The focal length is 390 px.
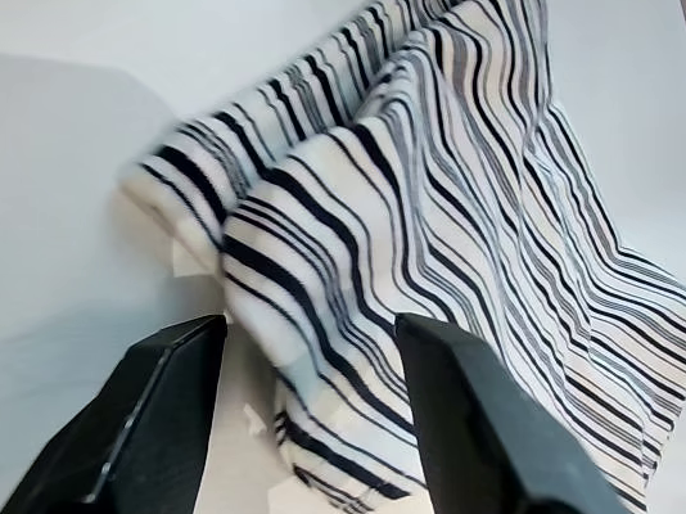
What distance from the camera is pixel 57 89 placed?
0.273ft

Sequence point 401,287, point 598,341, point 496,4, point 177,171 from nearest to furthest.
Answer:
1. point 177,171
2. point 401,287
3. point 496,4
4. point 598,341

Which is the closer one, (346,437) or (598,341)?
(346,437)

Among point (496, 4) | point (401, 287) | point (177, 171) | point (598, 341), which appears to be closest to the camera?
point (177, 171)

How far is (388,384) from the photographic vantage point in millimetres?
113

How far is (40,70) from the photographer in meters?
0.082

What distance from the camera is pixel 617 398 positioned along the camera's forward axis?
9.49 inches

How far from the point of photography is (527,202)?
214 mm

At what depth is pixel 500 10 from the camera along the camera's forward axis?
188 millimetres

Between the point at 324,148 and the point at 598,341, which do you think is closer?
the point at 324,148

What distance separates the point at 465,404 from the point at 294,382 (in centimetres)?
4.7

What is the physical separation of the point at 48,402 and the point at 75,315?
0.019m

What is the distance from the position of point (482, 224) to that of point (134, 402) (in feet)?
0.504

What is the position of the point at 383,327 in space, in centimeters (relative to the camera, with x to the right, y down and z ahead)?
(1.2, 2.1, 11.4)

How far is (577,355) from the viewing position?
235mm

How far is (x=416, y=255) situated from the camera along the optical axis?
0.136 m

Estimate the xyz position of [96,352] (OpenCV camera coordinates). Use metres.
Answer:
(-0.054, 0.021, 0.081)

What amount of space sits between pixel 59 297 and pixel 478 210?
154 mm

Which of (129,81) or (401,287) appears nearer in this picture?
(129,81)

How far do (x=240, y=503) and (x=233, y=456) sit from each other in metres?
0.013

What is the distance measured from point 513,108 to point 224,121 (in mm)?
152

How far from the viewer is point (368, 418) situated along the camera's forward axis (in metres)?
0.110

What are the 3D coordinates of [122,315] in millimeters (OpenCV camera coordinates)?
(-50, 13, 84)
